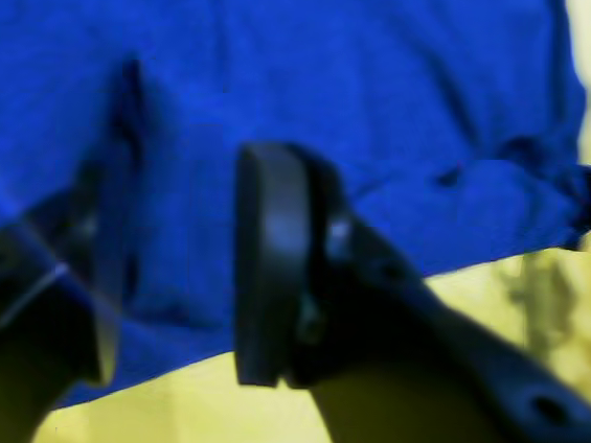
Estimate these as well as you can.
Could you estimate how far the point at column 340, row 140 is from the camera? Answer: 28.1 centimeters
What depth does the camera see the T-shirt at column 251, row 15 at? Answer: 23.7 centimeters
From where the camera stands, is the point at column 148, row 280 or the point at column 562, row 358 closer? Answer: the point at column 148, row 280
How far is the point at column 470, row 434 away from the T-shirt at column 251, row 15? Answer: 20.6 centimeters
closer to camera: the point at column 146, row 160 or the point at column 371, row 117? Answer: the point at column 146, row 160
